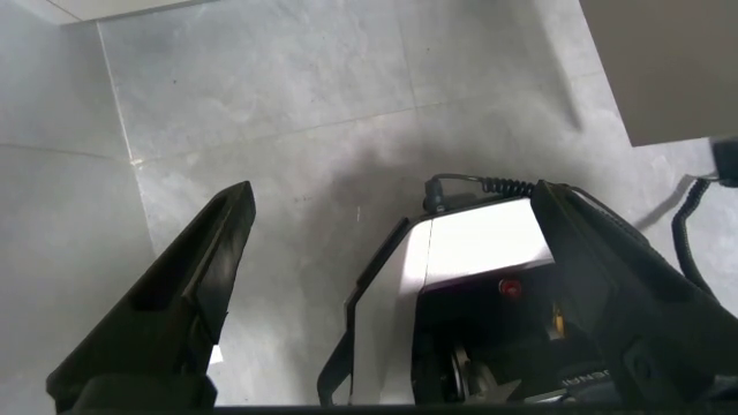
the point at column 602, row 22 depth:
578 millimetres
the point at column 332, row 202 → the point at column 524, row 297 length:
382 millimetres
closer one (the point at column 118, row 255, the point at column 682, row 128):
the point at column 682, row 128
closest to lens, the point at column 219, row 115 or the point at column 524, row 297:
the point at column 524, row 297
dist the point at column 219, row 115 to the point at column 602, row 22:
666 millimetres
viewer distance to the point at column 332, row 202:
733 millimetres
